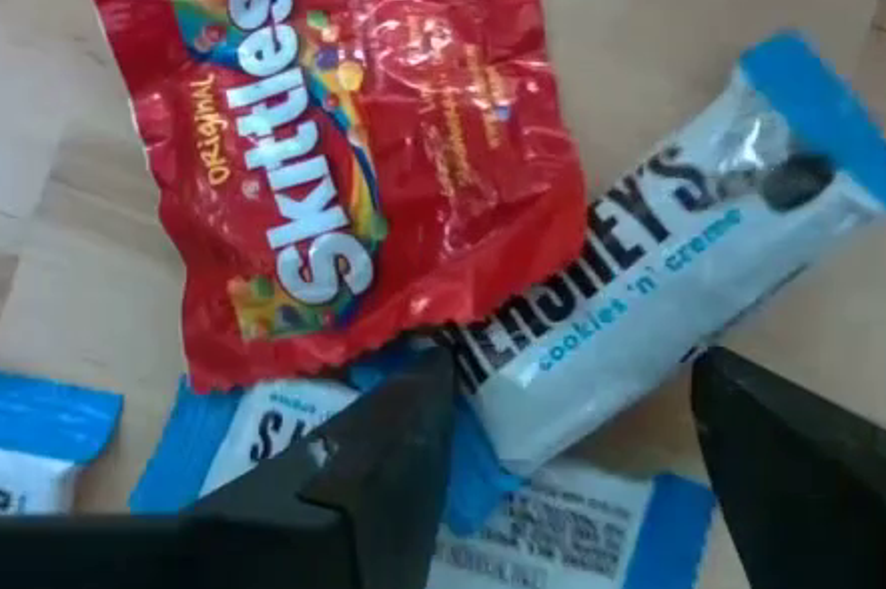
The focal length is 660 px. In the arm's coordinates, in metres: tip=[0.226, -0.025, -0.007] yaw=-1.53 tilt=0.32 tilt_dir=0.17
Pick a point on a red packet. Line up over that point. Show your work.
Red packet: at (341, 133)
Spot straight below the gripper: (588, 381)
Offset right in the image ≈ -0.040 m
Offset up in the image ≈ 0.041 m
Image right, in the arm's axes = (cos(yaw), sin(yaw)) = (cos(-1.53), sin(-1.53)) = (0.041, -0.999)
Image up, in the arm's axes = (-sin(yaw), cos(yaw)) = (0.999, 0.041)
Move = offset right · image right + offset up · image up = -0.040 · (0.041, -0.999) + 0.041 · (0.999, 0.041) = (0.039, 0.042) m
New position = tip + move = (0.226, -0.025) + (0.039, 0.042) = (0.265, 0.017) m
Length of the move = √(0.039² + 0.042²) = 0.057 m
Lined up already (within 0.02 m)? 0.057 ≥ 0.02, so no
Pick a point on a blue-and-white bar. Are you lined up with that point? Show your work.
Blue-and-white bar: at (682, 265)
Spot straight below the gripper: (588, 381)
Offset right in the image ≈ 0.014 m
Offset up in the image ≈ 0.019 m
Image right, in the arm's axes = (cos(yaw), sin(yaw)) = (cos(-1.53), sin(-1.53)) = (0.041, -0.999)
Image up, in the arm's axes = (-sin(yaw), cos(yaw)) = (0.999, 0.041)
Move = offset right · image right + offset up · image up = 0.014 · (0.041, -0.999) + 0.019 · (0.999, 0.041) = (0.020, -0.013) m
New position = tip + move = (0.226, -0.025) + (0.020, -0.013) = (0.246, -0.038) m
Length of the move = √(0.020² + (-0.013)²) = 0.024 m
Lined up (within 0.02 m)? 0.024 ≥ 0.02, so no
